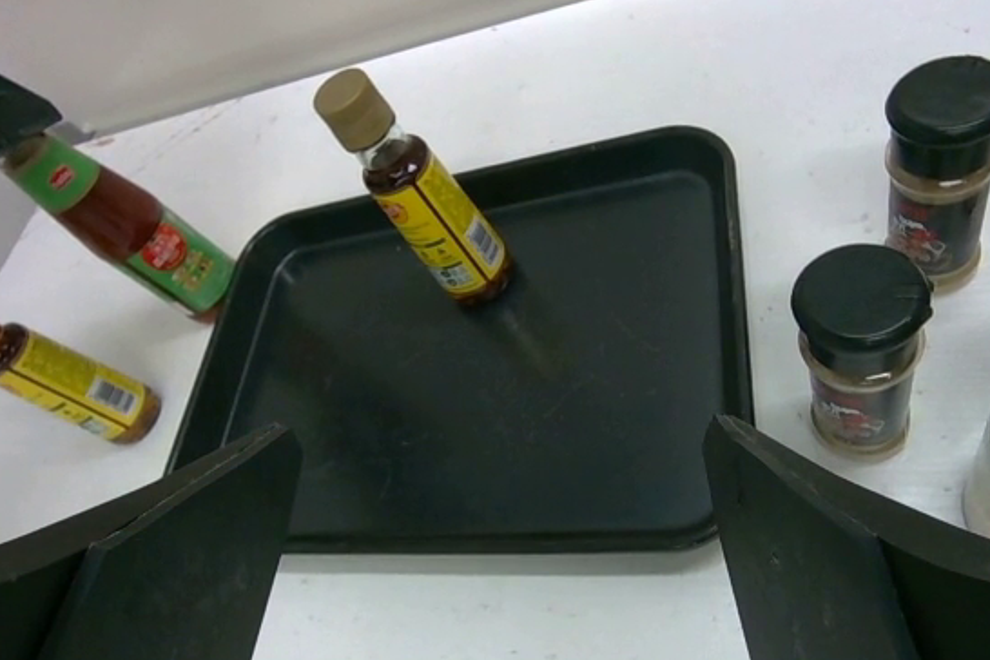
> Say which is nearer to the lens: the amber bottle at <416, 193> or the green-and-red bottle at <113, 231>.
The amber bottle
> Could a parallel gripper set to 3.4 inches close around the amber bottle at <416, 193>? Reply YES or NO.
YES
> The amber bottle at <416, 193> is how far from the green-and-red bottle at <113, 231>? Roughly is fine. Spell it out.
Eight inches
